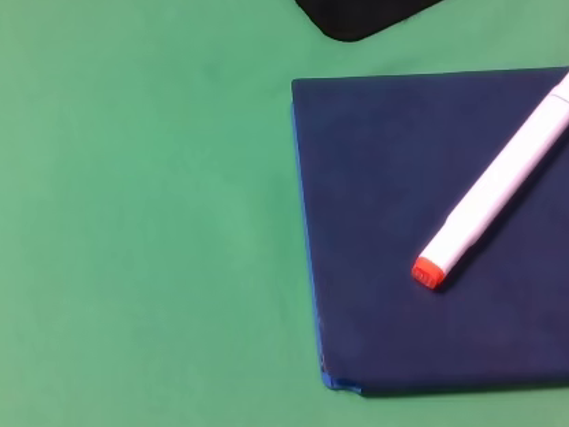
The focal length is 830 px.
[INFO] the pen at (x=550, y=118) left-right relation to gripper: right
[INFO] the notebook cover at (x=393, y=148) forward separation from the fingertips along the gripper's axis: 27.5 centimeters
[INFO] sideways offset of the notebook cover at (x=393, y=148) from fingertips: 7.7 centimeters right
